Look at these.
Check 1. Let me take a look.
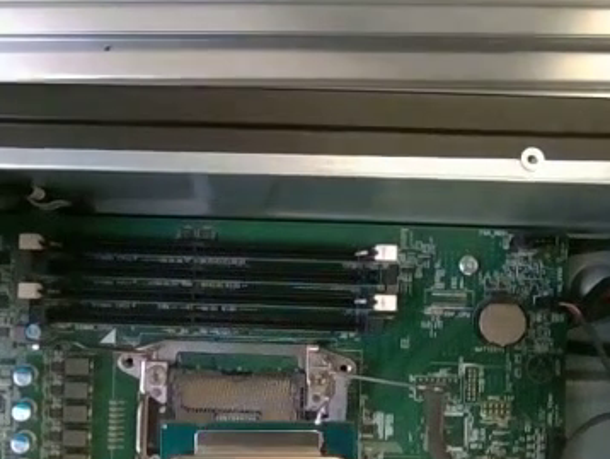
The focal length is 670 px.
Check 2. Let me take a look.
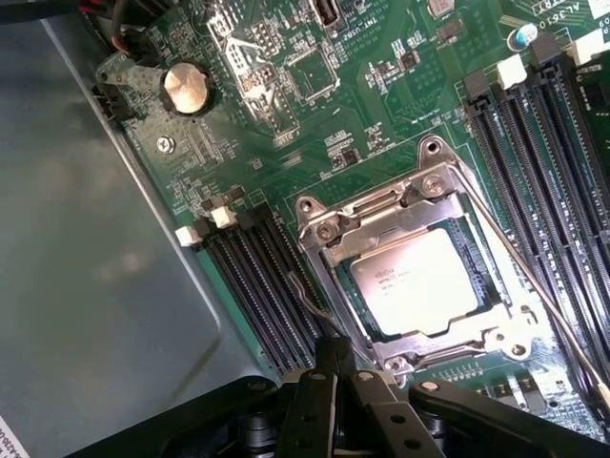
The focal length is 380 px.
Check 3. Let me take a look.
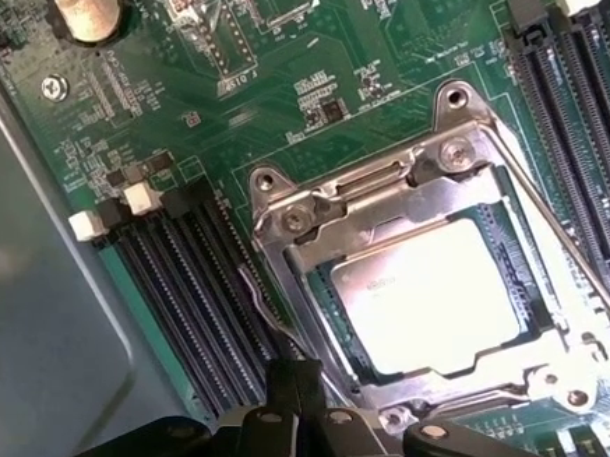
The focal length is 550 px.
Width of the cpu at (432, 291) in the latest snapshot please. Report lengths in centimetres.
4 cm
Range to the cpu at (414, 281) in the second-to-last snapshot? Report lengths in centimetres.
15 cm
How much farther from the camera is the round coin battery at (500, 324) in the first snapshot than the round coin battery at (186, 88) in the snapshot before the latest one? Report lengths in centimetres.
13 cm
